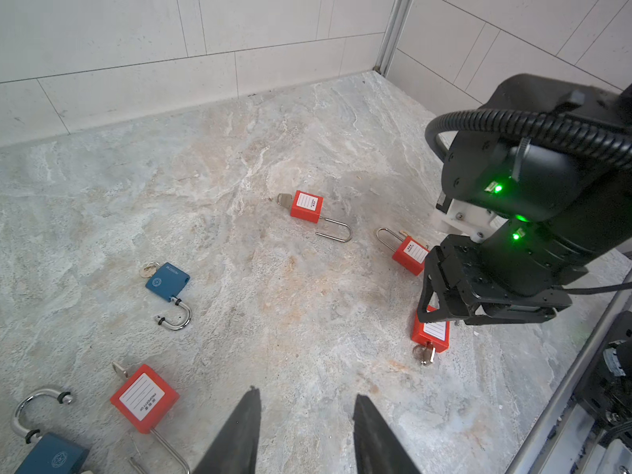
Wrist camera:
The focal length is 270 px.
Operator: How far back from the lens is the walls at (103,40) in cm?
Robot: 42.9
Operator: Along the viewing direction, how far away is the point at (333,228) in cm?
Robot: 42.9
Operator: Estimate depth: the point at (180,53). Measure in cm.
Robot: 50.5
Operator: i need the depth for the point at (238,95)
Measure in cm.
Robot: 63.4
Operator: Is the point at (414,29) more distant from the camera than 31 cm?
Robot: Yes.
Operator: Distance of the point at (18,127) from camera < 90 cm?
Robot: Yes.
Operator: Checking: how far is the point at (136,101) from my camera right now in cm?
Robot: 50.8
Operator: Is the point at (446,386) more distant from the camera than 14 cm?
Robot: Yes.
